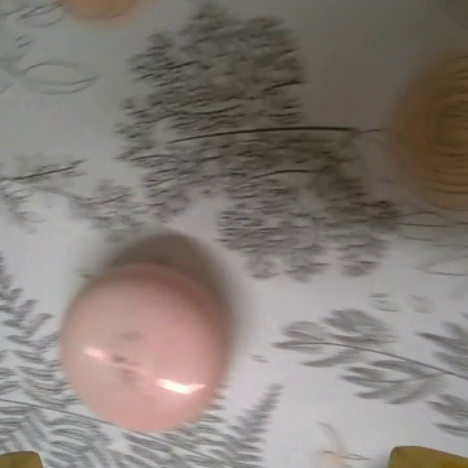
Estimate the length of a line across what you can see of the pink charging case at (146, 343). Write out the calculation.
True span ≈ 4.9 cm
Endpoints: (112, 423), (179, 269)
Span in the image = sqrt((179 - 112)^2 + (423 - 269)^2) = 168 px
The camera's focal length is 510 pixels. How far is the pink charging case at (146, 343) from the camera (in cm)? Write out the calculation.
Distance = focal length * true span / span in the image = 510 * 4.9 / 168 = 14.9 cm
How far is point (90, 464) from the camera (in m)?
0.174
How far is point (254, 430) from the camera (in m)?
0.162
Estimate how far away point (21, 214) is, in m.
0.153
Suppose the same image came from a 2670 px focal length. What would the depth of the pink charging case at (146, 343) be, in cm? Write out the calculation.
Distance = focal length * true span / span in the image = 2670 * 4.9 / 168 = 77.9 cm
